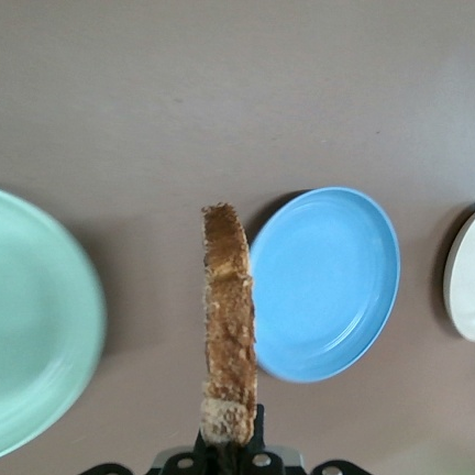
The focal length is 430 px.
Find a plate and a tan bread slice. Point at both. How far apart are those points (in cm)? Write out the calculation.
Plate: at (6, 301), depth: about 30.1 cm
Tan bread slice: at (230, 385), depth: about 13.4 cm
Gap in the image plane: about 17.3 cm
Depth gap = 30.1 - 13.4 = 16.7 cm
Straight-line distance = sqrt(gap in the image plane^2 + depth gap^2) = sqrt(17.3^2 + 16.7^2) = 24.0 cm
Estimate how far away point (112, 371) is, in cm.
35.9
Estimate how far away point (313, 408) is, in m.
0.490
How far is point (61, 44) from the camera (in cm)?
29.1
